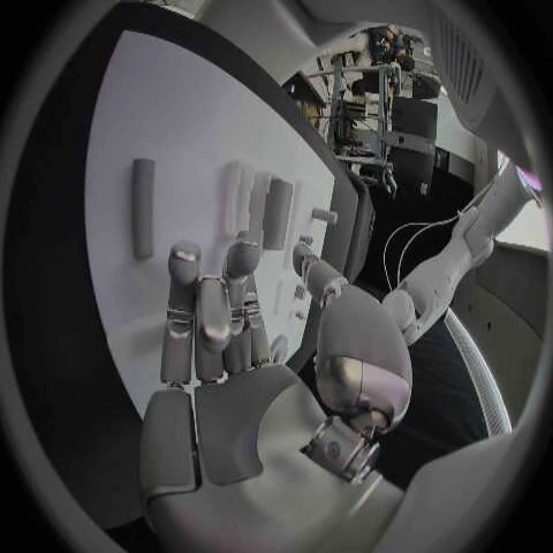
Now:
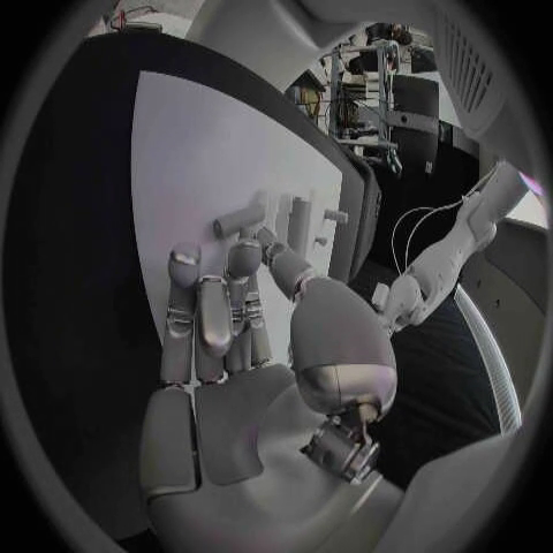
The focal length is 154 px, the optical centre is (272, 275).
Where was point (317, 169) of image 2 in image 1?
[306, 162]
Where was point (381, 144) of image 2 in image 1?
[378, 162]
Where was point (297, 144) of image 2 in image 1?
[285, 129]
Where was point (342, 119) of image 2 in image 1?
[341, 136]
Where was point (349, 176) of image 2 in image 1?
[343, 185]
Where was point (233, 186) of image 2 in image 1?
[204, 151]
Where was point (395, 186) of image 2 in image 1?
[389, 207]
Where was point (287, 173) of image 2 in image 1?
[271, 155]
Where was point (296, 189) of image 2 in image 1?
[281, 175]
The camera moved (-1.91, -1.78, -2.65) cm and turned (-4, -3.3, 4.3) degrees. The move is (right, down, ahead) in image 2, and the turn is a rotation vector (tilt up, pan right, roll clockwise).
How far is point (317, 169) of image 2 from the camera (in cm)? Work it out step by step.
In image 1: (306, 162)
Lens distortion: too large to triangulate
Estimated depth ≈ 21.5 cm
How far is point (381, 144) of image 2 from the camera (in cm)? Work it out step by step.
In image 1: (378, 162)
Lens distortion: too large to triangulate
Estimated depth ≈ 69.4 cm
